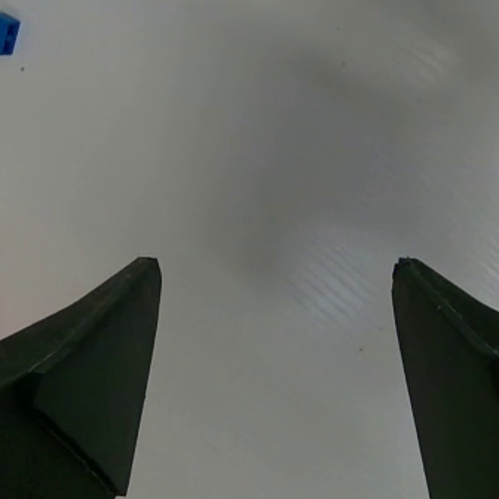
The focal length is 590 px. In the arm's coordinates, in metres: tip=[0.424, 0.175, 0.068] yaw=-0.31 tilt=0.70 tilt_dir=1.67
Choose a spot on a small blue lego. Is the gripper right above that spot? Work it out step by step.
Small blue lego: at (2, 25)
Spot straight below the gripper: (344, 195)
Offset right in the image ≈ -0.149 m
Offset up in the image ≈ 0.066 m
Image right, in the arm's axes = (cos(yaw), sin(yaw)) = (cos(-0.31), sin(-0.31)) = (0.952, -0.305)
Image up, in the arm's axes = (-sin(yaw), cos(yaw)) = (0.305, 0.952)
Move = offset right × image right + offset up × image up = -0.149 × (0.952, -0.305) + 0.066 × (0.305, 0.952) = (-0.122, 0.108) m
Goal = tip + move = (0.424, 0.175) + (-0.122, 0.108) = (0.302, 0.283) m
Length of the move = √((-0.122)² + 0.108²) = 0.163 m
Lined up (within 0.02 m)? 0.163 ≥ 0.02, so no
